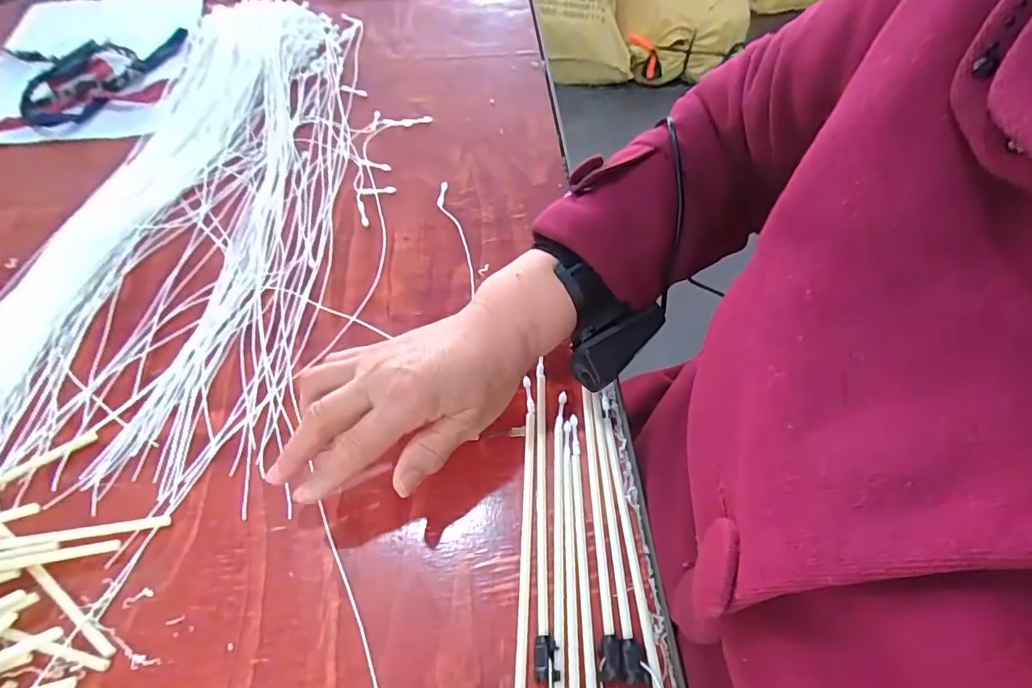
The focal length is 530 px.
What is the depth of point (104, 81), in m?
0.560
